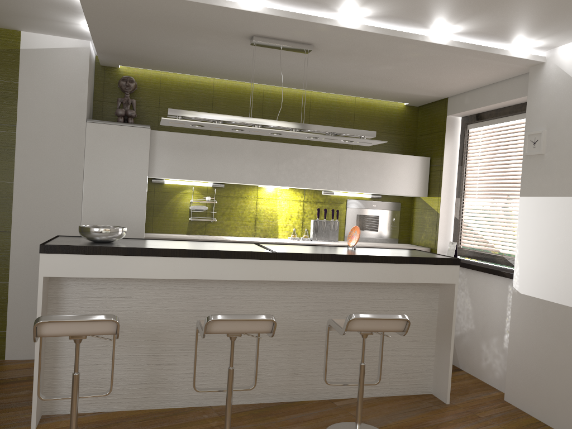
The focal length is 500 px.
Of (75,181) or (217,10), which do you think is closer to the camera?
(217,10)

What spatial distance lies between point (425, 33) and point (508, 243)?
2080 mm

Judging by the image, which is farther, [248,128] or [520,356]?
[520,356]

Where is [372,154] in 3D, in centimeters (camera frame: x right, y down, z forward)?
(91, -63, 518)

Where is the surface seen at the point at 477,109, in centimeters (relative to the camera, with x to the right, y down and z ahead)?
(182, -100, 472)

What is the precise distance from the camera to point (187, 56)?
4.22 metres

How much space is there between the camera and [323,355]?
12.3ft

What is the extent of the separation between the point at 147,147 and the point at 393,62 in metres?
2.24

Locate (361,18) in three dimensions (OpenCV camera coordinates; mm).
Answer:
(507, -1325, 3342)

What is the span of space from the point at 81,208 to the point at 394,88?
314cm

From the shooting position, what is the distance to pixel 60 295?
3.21m

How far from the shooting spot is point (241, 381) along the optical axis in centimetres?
358

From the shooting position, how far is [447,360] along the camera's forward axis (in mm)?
3851

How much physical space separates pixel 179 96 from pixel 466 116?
2928mm

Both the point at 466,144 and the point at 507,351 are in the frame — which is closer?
the point at 507,351

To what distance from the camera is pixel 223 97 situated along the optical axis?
5.06 m

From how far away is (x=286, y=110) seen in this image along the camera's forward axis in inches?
207

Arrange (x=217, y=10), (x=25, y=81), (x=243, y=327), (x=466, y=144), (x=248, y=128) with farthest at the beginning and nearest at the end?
1. (x=466, y=144)
2. (x=25, y=81)
3. (x=248, y=128)
4. (x=217, y=10)
5. (x=243, y=327)

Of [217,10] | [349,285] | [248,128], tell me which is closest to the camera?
[217,10]

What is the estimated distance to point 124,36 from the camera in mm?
3792

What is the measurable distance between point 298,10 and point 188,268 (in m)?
1.85

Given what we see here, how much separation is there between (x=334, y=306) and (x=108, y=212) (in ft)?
7.03

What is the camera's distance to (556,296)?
11.7ft
